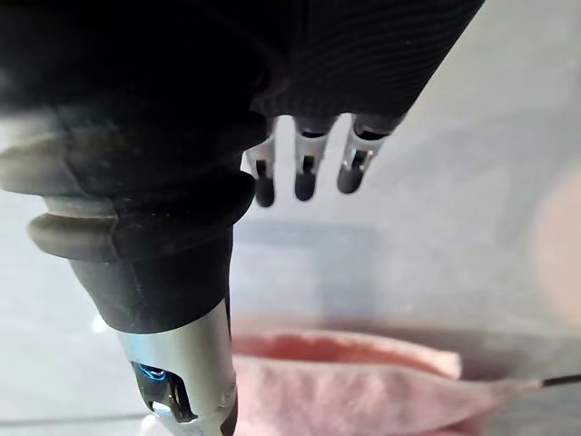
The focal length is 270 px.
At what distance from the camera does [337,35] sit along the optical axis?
0.195ft

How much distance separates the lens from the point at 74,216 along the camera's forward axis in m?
0.05

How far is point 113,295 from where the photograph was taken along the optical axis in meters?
0.06

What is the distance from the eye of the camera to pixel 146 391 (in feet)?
0.24

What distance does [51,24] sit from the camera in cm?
3.3

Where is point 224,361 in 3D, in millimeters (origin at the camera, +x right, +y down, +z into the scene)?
(-17, 38, 79)

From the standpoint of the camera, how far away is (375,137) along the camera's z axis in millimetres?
122

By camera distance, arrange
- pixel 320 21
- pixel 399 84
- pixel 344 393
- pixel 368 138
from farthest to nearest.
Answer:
pixel 344 393 → pixel 368 138 → pixel 399 84 → pixel 320 21

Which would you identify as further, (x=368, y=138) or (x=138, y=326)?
(x=368, y=138)

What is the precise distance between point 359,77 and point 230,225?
0.175 ft

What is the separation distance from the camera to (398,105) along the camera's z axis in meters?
0.09

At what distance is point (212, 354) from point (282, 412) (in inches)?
9.24

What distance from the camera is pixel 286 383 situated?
0.860 feet

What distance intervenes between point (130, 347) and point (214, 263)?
0.03 meters

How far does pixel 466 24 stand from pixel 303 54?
0.04 m

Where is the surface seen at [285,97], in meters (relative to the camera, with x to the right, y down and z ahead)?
(0.000, -0.040, 0.083)

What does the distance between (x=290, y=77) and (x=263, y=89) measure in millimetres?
11

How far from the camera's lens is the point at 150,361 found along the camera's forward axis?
67 mm

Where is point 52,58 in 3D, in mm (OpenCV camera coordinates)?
(-30, -22, 35)

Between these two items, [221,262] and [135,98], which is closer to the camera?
[135,98]

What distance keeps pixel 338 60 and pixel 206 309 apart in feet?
0.23

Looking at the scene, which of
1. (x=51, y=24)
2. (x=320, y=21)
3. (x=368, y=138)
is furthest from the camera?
(x=368, y=138)

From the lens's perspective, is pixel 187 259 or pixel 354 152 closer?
pixel 187 259
